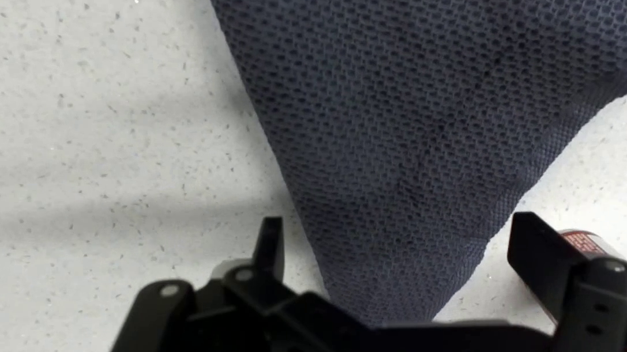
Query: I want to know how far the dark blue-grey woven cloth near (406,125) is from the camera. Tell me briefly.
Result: About 0.223 m.
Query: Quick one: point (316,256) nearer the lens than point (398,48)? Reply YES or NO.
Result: NO
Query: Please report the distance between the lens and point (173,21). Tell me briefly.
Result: About 0.203 m.
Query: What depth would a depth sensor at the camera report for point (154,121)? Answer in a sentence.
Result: The camera is 0.224 m from point (154,121).
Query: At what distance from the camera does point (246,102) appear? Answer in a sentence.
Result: The depth is 0.222 m.
